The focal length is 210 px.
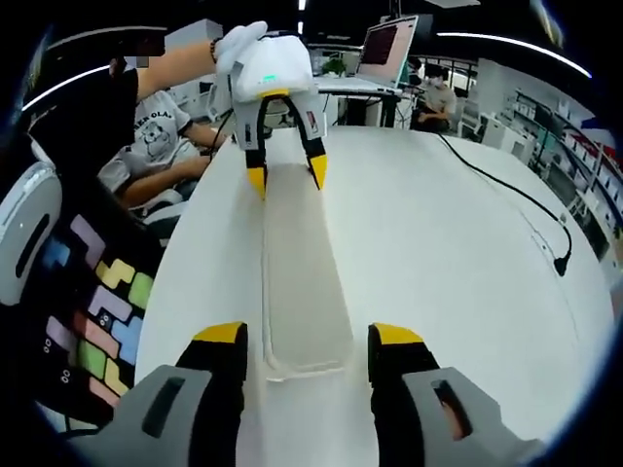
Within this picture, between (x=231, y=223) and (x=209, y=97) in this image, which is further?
(x=209, y=97)

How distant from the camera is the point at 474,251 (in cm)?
18.9

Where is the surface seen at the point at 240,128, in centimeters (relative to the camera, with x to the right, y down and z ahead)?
(-7.8, -12.0, 20.5)

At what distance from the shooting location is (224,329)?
0.09 m

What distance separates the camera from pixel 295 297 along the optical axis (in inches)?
5.16

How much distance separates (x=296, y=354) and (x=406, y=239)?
0.17m

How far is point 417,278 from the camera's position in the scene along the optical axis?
17.2 cm

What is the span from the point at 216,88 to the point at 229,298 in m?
3.28

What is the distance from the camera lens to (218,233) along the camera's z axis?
8.71 inches

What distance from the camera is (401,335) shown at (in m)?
0.09

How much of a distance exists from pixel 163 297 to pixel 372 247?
0.22 metres

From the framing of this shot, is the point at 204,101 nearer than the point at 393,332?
No

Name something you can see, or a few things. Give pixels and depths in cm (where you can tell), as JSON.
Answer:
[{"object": "white table", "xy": [438, 243], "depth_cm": 20.1}, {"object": "black cable", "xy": [527, 196]}]

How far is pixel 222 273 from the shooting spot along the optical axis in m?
0.18

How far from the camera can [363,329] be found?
0.14 meters

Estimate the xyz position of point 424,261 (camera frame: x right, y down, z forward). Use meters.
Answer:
(0.118, 0.028, 0.185)

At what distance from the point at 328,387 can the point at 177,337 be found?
13.0 centimetres

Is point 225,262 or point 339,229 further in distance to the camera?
point 339,229
